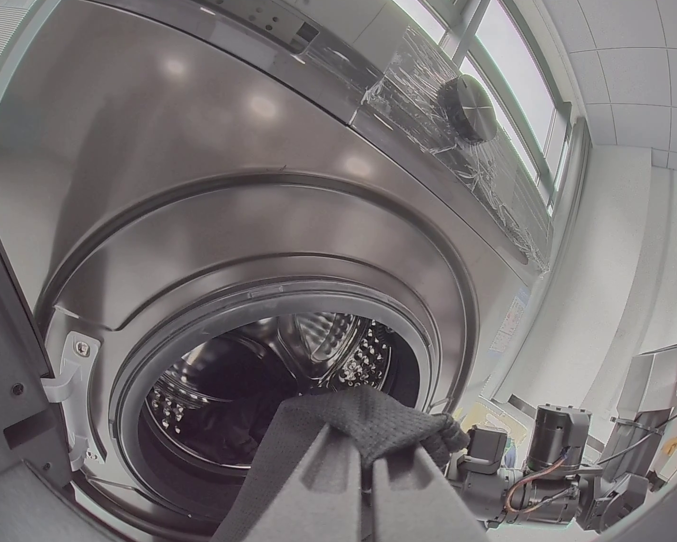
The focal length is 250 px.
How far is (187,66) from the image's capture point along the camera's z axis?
9.2 cm

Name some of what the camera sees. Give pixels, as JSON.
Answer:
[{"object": "cloth", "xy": [362, 415]}]

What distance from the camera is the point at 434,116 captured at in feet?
0.490

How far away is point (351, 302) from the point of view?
0.178 m

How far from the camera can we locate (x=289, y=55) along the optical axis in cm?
10.8

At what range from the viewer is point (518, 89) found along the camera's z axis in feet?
3.985

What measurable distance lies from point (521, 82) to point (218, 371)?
232.8cm

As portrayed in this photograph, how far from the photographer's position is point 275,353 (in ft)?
1.618

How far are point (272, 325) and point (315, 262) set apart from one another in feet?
1.114

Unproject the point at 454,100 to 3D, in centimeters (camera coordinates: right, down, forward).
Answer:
(8.4, -12.7, 14.7)

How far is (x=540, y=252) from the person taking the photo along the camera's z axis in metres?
0.276

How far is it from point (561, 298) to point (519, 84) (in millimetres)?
1750

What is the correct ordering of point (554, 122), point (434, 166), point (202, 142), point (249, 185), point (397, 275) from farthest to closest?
point (554, 122) → point (397, 275) → point (434, 166) → point (249, 185) → point (202, 142)

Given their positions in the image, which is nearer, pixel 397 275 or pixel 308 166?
pixel 308 166

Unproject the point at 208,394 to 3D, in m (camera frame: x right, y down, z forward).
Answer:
(-0.281, 0.263, 0.467)

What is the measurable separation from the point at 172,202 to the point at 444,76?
8.27 inches

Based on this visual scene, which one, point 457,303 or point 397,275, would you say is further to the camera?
point 457,303

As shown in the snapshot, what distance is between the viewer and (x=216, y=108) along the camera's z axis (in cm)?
10.6
